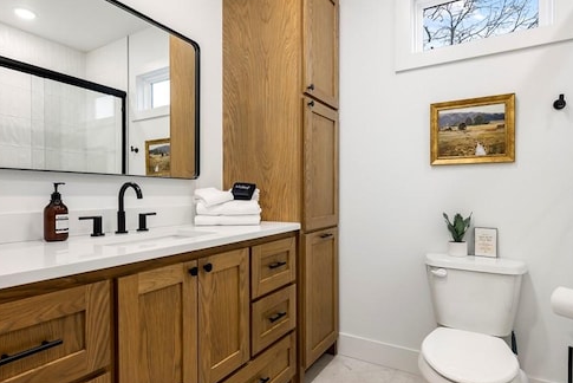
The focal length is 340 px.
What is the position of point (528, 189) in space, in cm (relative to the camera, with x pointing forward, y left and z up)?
(172, -121, 1)

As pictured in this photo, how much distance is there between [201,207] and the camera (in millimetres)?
1709

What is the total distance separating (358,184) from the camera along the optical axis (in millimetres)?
2158

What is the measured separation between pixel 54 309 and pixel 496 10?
7.90 ft

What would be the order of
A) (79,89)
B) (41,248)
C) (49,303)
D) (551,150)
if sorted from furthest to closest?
(551,150), (79,89), (41,248), (49,303)

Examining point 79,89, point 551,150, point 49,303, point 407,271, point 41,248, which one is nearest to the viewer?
point 49,303

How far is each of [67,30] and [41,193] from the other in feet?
2.13

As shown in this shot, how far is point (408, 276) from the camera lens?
2003 mm

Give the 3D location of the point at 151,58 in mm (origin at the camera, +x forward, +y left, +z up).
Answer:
(1679, 657, 648)

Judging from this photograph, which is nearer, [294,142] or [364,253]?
[294,142]

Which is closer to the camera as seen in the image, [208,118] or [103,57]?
[103,57]

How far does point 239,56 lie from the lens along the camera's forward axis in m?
2.04

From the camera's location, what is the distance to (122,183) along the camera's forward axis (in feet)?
5.06

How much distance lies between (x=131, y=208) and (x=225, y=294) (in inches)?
25.3

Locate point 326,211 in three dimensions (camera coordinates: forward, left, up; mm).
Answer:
(2050, -240, -117)

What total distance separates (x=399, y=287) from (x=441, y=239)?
38 centimetres

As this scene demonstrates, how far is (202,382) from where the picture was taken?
118cm

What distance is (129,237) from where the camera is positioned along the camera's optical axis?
1408 mm

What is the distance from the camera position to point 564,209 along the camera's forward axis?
164cm

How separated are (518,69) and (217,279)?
177 cm

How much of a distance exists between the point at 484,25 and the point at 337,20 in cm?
85

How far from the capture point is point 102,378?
872 mm
